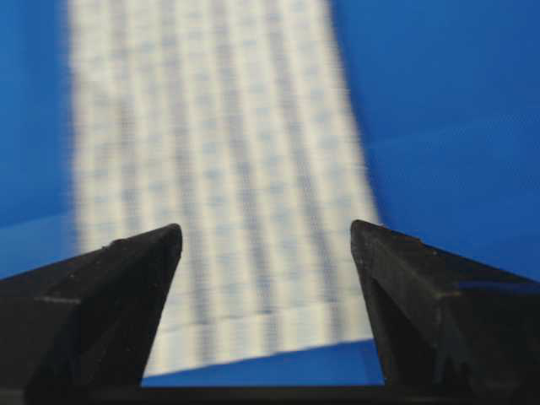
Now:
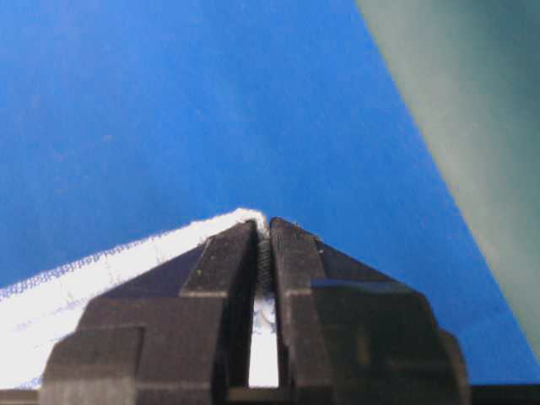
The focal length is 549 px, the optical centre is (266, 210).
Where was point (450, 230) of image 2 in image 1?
out of view
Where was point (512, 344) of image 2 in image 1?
out of view
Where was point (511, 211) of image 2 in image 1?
out of view
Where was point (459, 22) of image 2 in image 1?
out of view
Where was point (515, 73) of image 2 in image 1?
out of view
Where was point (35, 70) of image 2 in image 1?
out of view
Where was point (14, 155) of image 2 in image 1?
out of view
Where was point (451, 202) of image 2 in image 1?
out of view
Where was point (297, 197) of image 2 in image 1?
out of view
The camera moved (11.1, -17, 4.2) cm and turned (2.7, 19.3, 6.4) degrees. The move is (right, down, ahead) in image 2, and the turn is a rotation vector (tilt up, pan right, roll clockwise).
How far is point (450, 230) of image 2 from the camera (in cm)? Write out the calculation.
Same point in image 1: out of view, so can't triangulate
Depth by eye ≈ 29.4 cm
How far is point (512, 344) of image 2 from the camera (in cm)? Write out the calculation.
Same point in image 1: out of view, so can't triangulate
Depth by eye ≈ 27.5 cm
